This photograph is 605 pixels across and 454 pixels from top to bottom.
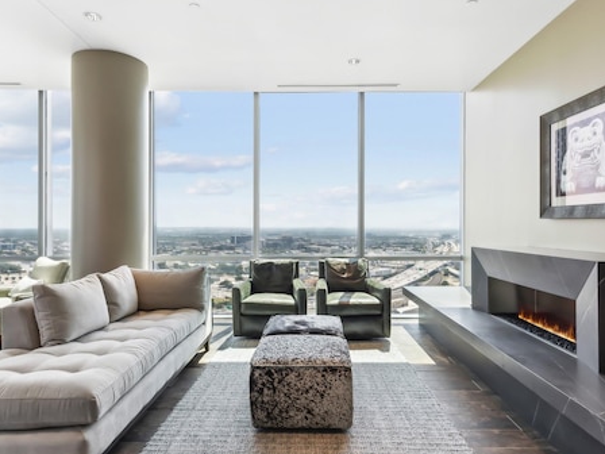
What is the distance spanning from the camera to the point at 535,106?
3.54 metres

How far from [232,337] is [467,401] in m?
2.57

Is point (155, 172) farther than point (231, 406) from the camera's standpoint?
Yes

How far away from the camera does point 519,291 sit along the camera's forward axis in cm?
348

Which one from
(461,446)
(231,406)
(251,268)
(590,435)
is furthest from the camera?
(251,268)

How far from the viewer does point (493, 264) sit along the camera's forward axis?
135 inches

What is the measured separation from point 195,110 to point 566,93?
421cm

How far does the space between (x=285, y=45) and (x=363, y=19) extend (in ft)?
2.74

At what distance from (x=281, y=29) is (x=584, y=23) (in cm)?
239

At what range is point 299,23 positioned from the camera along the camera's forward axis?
10.9 ft

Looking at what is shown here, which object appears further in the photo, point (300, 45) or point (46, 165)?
point (46, 165)

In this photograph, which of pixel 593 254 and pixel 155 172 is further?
pixel 155 172

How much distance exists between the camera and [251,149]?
5.20m

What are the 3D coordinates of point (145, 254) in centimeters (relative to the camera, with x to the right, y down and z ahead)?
(-171, 30, 434)

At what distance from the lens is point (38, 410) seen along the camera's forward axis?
180cm

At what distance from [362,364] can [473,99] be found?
142 inches

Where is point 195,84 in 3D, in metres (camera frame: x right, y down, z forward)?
(-1.29, -1.73, 4.75)

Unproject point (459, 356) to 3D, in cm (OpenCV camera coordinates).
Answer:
(145, 118, 352)

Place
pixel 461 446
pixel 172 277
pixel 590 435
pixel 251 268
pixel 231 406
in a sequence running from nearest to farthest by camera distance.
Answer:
pixel 590 435, pixel 461 446, pixel 231 406, pixel 172 277, pixel 251 268

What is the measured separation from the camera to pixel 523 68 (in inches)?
147

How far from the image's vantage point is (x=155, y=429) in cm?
248

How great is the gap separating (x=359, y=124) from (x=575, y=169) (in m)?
2.75

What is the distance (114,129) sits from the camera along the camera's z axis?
4.03m
